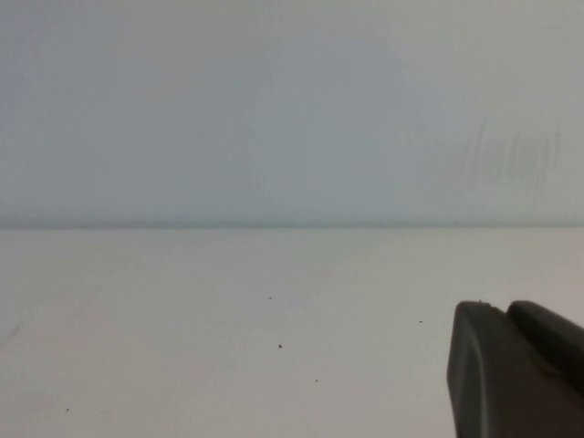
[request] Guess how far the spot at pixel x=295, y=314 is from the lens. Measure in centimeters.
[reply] About 53.5 centimeters.
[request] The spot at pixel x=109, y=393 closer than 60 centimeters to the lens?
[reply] yes
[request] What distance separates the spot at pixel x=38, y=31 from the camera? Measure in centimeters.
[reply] 66.0 centimeters.
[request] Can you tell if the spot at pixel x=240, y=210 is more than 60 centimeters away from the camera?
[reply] yes
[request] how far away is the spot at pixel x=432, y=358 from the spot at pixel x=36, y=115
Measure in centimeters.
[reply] Somewhere around 55.9 centimeters.
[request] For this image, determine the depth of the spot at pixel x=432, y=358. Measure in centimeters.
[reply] The depth is 46.0 centimeters.
